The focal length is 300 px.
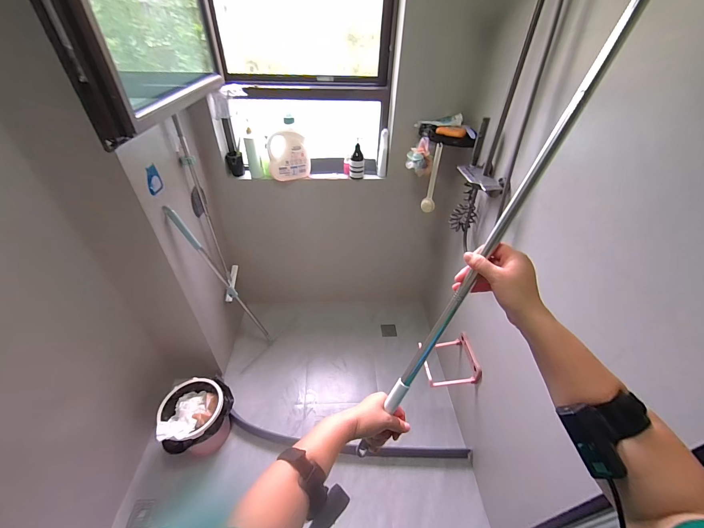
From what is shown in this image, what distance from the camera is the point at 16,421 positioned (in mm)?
793

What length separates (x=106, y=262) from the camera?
109.5 cm

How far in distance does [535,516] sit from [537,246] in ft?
2.93

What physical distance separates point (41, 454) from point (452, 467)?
1524 mm

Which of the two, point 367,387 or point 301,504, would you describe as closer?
point 301,504

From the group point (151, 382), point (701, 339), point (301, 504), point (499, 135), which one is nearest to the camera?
point (301, 504)

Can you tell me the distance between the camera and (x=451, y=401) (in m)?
1.61

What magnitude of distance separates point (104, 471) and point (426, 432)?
4.586 ft

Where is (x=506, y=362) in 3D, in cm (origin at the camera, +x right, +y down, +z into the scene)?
(56.5, 36.1, 108.5)

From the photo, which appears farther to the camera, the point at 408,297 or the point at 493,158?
the point at 408,297

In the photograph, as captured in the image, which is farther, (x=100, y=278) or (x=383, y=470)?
(x=383, y=470)

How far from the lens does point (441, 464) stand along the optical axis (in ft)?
4.53

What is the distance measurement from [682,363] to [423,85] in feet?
4.50

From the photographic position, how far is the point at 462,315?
4.739ft

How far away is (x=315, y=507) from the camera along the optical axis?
1.309 feet

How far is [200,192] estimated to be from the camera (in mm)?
1365

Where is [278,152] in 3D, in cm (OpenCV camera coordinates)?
(-35.7, -54.1, 143.2)

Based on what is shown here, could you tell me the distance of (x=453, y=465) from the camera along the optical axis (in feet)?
4.53

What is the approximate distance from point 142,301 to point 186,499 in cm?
90.4

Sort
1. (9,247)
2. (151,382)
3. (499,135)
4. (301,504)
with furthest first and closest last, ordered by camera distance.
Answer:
(151,382) → (499,135) → (9,247) → (301,504)

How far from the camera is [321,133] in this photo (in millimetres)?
1484

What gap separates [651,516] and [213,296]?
1.57m

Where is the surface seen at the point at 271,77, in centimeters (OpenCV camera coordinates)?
(-37.7, -86.6, 137.7)
